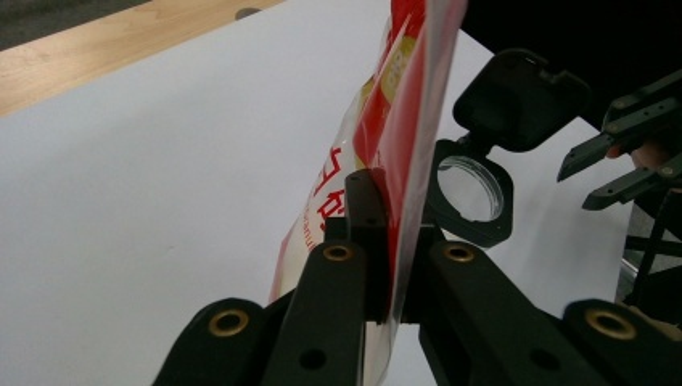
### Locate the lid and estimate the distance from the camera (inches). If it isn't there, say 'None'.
(521, 97), 9.4 inches

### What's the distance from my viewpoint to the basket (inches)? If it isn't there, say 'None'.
None

